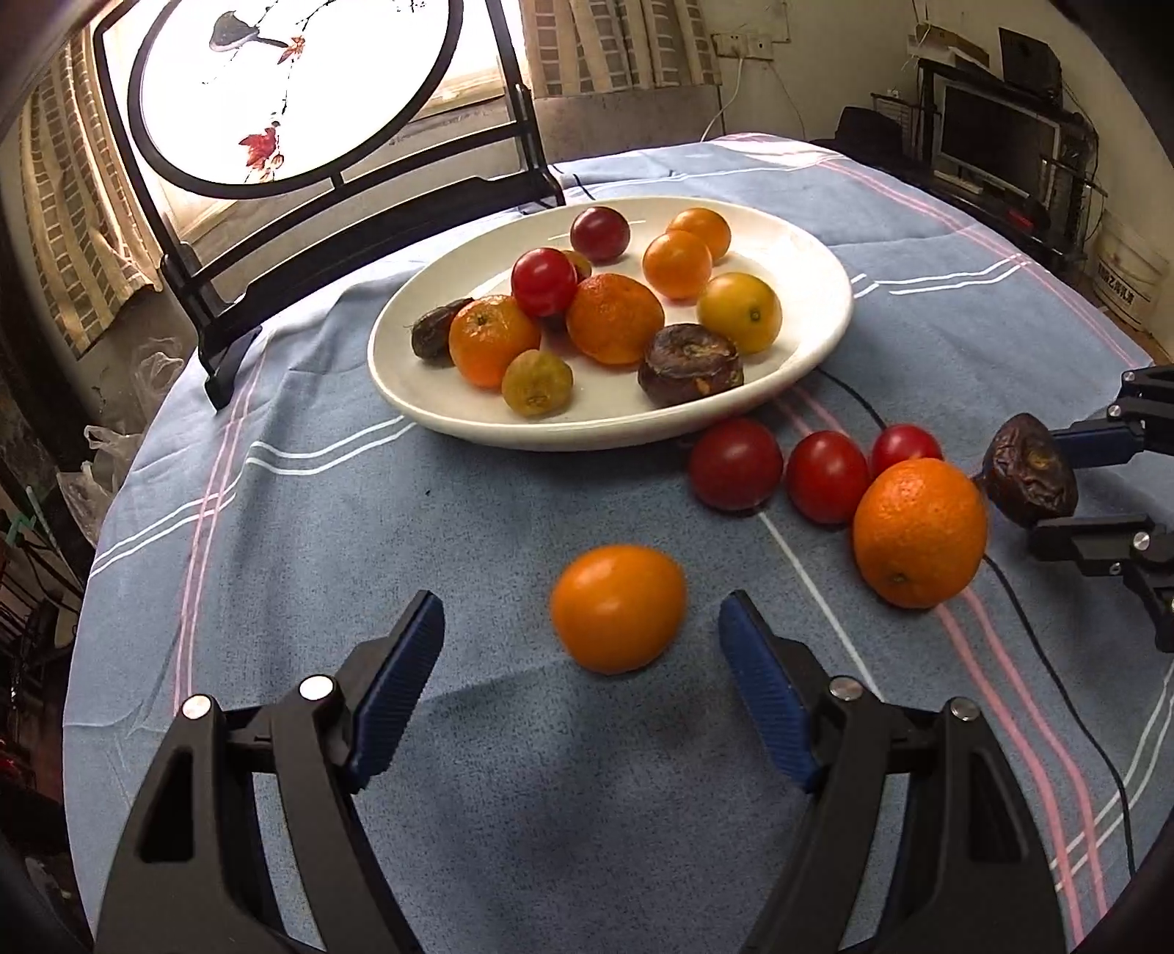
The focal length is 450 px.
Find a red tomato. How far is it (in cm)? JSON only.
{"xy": [735, 461], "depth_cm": 13.6}
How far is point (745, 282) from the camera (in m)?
0.166
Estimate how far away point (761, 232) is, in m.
0.239
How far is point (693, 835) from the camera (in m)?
0.088
